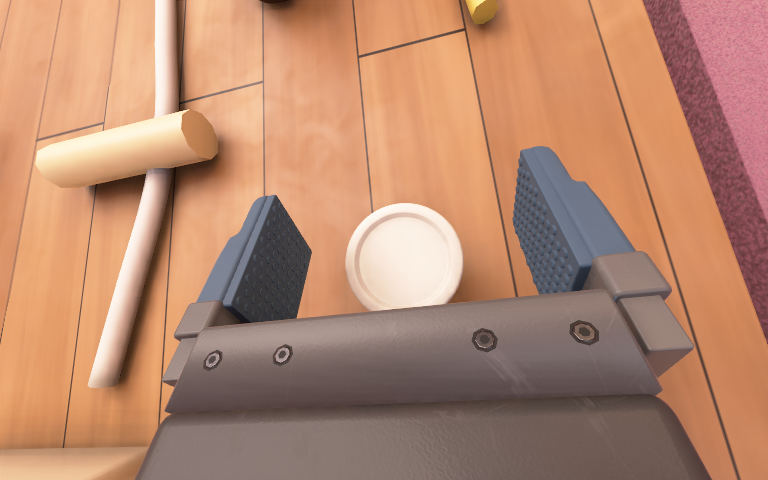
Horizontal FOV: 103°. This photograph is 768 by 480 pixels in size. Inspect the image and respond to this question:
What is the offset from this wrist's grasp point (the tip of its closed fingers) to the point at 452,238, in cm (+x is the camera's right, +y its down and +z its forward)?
(2.5, 1.3, 1.0)

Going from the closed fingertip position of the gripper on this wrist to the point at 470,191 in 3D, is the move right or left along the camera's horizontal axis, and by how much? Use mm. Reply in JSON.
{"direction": "right", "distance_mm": 49}

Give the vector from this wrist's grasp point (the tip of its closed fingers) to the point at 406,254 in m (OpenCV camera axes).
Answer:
(0.004, 0.020, 0.015)

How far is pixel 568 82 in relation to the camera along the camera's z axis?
19.5cm

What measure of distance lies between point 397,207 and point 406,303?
1.81 inches

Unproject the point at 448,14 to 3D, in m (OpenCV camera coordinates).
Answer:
(0.047, -0.165, 0.224)

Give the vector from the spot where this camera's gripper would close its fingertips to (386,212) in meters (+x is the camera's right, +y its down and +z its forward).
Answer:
(-0.005, 0.000, 0.019)

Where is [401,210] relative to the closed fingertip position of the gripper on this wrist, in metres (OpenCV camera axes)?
(0.002, -0.001, 0.018)

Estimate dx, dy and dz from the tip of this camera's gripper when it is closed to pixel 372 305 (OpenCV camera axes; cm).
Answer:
(-1.2, 4.4, 1.1)

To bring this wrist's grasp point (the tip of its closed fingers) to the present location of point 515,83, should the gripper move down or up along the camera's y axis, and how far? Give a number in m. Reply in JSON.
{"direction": "up", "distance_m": 0.090}

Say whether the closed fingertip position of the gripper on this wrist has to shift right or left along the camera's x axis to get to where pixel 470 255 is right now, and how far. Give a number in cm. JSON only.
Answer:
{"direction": "right", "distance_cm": 4.6}

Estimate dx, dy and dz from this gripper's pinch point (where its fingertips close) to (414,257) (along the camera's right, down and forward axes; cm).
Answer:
(0.8, 2.2, 1.3)

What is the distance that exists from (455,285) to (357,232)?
0.053 metres

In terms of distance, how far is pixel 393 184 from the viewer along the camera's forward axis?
20.6cm

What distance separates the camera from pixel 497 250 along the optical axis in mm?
183

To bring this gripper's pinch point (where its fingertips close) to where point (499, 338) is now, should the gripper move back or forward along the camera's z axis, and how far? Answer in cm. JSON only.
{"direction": "back", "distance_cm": 7.1}

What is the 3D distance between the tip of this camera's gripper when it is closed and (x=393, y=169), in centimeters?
8.5

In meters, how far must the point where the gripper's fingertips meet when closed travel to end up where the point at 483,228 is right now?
0.079

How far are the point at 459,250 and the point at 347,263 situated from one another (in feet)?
0.175

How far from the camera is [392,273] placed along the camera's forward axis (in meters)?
0.145
